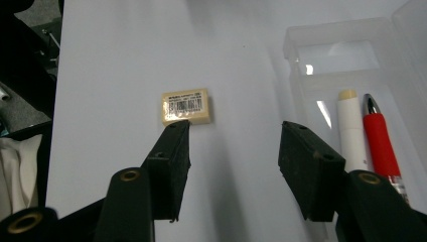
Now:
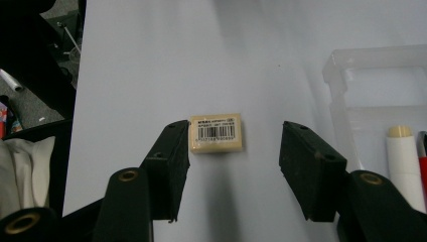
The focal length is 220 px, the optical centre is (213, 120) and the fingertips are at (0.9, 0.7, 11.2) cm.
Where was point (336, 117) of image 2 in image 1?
[295, 88]
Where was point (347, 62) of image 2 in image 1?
[302, 37]
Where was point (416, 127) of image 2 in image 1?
[361, 90]
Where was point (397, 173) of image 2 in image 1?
[344, 130]
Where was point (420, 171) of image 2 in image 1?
[363, 127]
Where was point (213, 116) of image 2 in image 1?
[182, 91]
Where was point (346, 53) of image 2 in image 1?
[301, 29]
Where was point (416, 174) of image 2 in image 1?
[360, 129]
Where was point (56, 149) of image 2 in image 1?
[42, 144]
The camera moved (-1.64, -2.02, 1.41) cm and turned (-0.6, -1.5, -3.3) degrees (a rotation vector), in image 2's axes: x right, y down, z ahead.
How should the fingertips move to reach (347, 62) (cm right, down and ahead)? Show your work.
Match in image 1: (302, 37)
Lens distortion: small
Without the rotation = (302, 37) rotated by (0.6, 1.5, 3.3) degrees = (314, 39)
Disparity in x = 314 - 347 = -33 px
Pixels from centre = 314 - 213 = 101 px
Depth = (focal length * move right - pixels from centre * move ahead) / disparity = (220 * (-1.64) - 101 * 1.41) / (-33) = (-360.8 - 142.41) / (-33) = -503.21 / (-33) = 15.2 cm
Right of the camera ≈ 9.4 cm
Down from the camera ≈ -4.1 cm
Offset = (right, down, depth) - fingertips = (9.4, -4.1, 15.2) - (0.9, 0.7, 11.2) = (8.5, -4.8, 4.0) cm
Between the fingers? no
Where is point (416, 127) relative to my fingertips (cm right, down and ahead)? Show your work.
Match in image 1: (361, 90)
Lens distortion: small
Without the rotation = (361, 90) rotated by (0.6, 1.5, 3.3) degrees = (371, 96)
Disparity in x = 371 - 416 = -45 px
Pixels from centre = 371 - 213 = 158 px
Depth = (focal length * move right - pixels from centre * move ahead) / disparity = (220 * (-1.64) - 158 * 1.41) / (-45) = (-360.8 - 222.78) / (-45) = -583.58 / (-45) = 13.0 cm
Right of the camera ≈ 12.2 cm
Down from the camera ≈ 0.4 cm
Offset = (right, down, depth) - fingertips = (12.2, 0.4, 13.0) - (0.9, 0.7, 11.2) = (11.3, -0.3, 1.8) cm
Between the fingers? no
